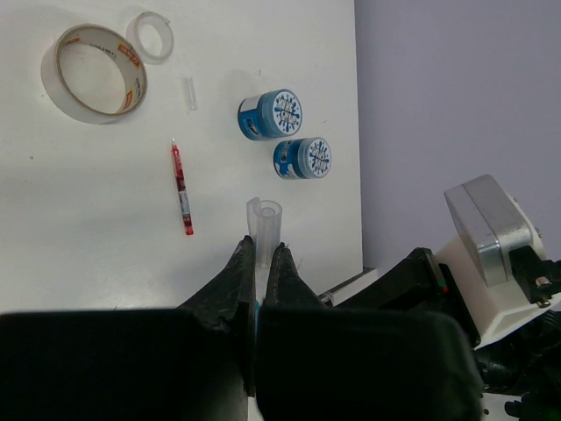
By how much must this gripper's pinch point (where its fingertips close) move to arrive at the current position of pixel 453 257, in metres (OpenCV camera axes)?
(0.107, 0.009, 0.049)

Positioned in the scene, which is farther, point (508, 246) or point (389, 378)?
point (508, 246)

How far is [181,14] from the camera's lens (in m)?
0.425

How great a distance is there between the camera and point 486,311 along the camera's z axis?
0.561 ft

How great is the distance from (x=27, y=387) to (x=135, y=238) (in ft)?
1.306

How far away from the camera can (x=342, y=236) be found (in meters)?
0.720

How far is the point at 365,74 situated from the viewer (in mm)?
764

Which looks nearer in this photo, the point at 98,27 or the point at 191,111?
the point at 98,27

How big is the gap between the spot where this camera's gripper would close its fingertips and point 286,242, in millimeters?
444

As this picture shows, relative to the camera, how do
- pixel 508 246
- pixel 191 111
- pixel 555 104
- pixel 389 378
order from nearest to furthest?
pixel 389 378 → pixel 508 246 → pixel 191 111 → pixel 555 104

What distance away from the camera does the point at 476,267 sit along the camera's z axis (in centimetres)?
17.7

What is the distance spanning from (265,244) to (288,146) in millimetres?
422

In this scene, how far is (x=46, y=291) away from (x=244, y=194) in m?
0.274

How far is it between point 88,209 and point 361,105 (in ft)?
2.029

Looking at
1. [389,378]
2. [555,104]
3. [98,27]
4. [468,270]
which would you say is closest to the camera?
[389,378]

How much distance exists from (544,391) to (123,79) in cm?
46.3

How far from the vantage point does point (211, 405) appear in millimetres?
59

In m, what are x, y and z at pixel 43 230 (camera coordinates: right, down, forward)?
(-0.231, 0.016, 0.331)

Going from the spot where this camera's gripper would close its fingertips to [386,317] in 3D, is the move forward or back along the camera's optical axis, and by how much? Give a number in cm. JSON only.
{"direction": "back", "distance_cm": 11.6}

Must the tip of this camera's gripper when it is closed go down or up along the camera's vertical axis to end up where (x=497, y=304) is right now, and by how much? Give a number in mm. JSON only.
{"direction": "down", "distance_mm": 27}

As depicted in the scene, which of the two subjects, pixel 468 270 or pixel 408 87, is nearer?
pixel 468 270

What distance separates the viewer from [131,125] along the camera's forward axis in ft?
1.272

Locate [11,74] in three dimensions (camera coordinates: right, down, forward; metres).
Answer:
(-0.242, -0.125, 0.307)

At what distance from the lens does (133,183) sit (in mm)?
394

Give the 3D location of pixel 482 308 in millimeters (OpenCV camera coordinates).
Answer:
(103, 48, 174)

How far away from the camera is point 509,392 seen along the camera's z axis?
8.57 inches

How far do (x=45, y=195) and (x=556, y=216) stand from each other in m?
0.739
